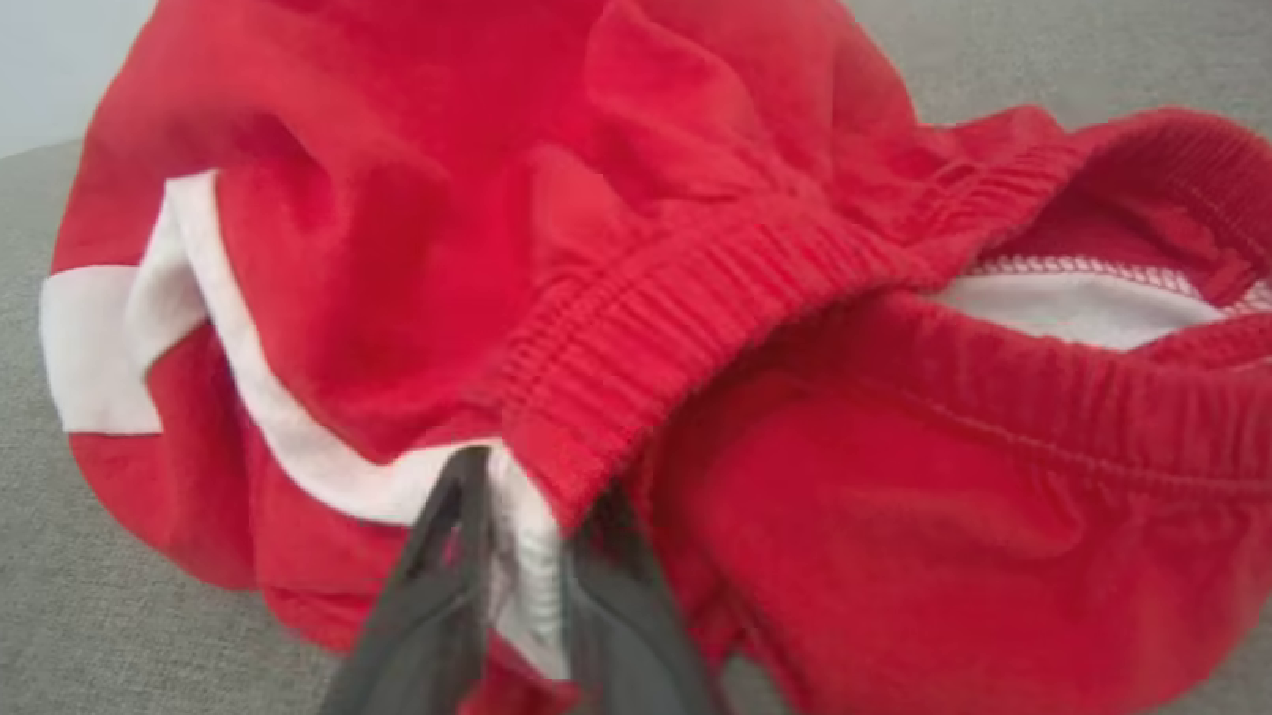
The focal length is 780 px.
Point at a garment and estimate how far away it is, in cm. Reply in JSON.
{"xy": [742, 231], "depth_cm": 9.8}
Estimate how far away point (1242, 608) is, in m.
0.099
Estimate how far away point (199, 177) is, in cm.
12.3
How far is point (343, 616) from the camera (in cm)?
12.0
